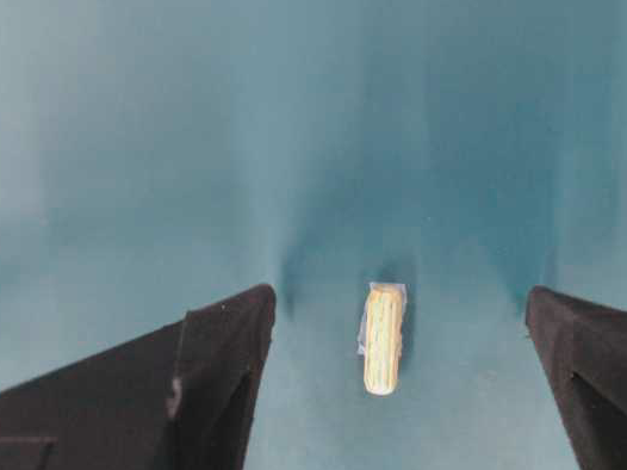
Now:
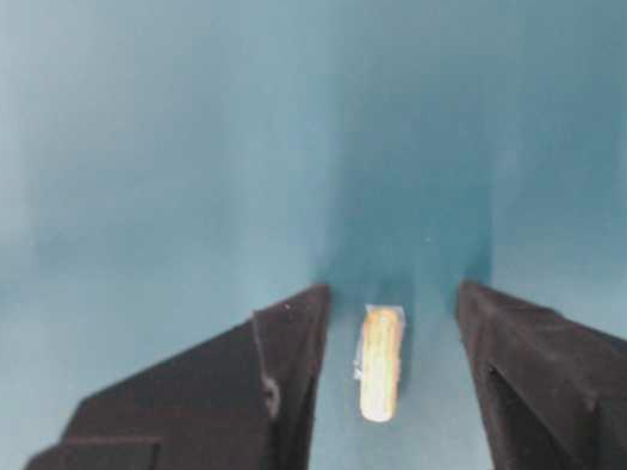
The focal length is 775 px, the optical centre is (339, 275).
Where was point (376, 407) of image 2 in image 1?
[378, 380]
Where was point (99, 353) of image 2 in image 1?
[106, 331]
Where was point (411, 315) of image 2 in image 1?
[413, 292]
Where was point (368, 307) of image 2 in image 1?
[371, 284]
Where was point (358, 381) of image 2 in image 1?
[361, 355]
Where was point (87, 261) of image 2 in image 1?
[93, 241]
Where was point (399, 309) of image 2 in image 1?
[401, 287]
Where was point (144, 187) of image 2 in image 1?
[148, 167]
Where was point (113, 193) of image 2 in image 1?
[118, 173]
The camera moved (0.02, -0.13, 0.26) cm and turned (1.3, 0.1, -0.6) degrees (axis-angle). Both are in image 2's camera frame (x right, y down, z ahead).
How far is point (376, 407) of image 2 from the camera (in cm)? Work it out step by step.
In image 1: (378, 380)
Lens distortion: small
Without the rotation = (378, 380) rotated by (-1.3, -0.1, 0.6) degrees = (376, 398)
Shift in y = 398 - 407 = -9 px, too small to triangulate
Estimated depth ≈ 14.6 cm
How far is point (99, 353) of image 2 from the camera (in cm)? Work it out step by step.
In image 1: (106, 331)
Lens distortion: small
Without the rotation = (106, 331) rotated by (-1.3, -0.1, 0.6) degrees = (103, 346)
Shift in y = 346 - 353 = -7 px, too small to triangulate
Estimated depth ≈ 15.3 cm
